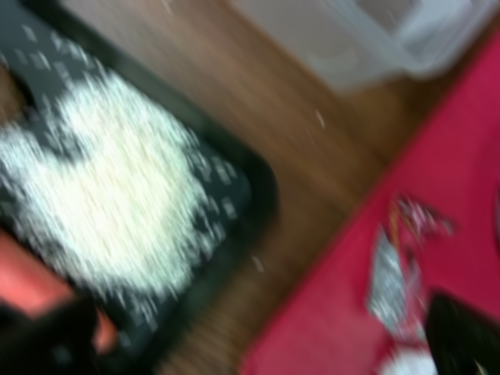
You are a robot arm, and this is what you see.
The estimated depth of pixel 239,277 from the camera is 9.9 inches.
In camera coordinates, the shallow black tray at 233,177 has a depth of 9.6 inches.
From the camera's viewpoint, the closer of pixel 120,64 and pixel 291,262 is pixel 120,64.
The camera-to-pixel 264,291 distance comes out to 10.1 inches.
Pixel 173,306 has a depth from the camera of 9.5 inches.
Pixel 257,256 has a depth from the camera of 10.0 inches.
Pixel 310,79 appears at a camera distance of 10.0 inches.
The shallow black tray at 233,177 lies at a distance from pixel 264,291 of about 3.6 inches.
